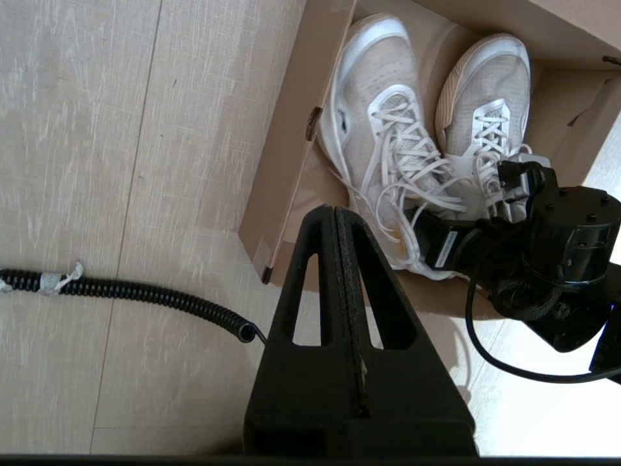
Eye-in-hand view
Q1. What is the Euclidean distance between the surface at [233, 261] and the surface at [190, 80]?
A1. Around 0.217 m, point to point.

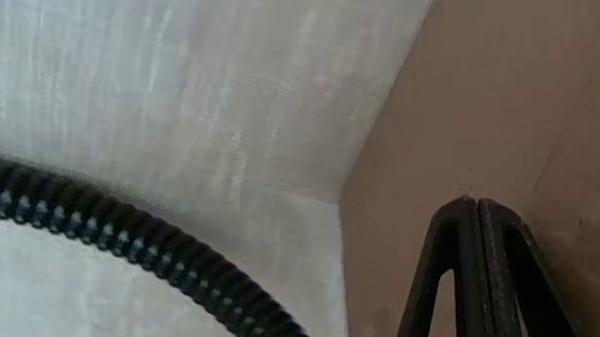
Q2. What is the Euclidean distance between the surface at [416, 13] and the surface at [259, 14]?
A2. Around 0.060 m, point to point.

